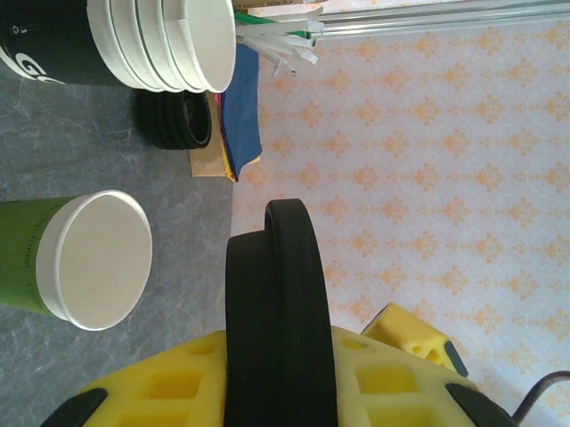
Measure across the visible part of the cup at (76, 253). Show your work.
Actual span ≈ 7.1 cm
Endpoints: (76, 197), (76, 325)
Span in the image = 325 - 197 = 128 px
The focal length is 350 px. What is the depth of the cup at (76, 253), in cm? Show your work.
Distance from the camera = focal length * actual span / span in the image = 350 * 7.1 / 128 = 19.4 cm
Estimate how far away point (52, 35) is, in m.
0.232
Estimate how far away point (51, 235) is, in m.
0.184
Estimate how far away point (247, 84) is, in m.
0.612
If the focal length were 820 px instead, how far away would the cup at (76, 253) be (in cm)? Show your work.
Distance from the camera = focal length * actual span / span in the image = 820 * 7.1 / 128 = 45.5 cm
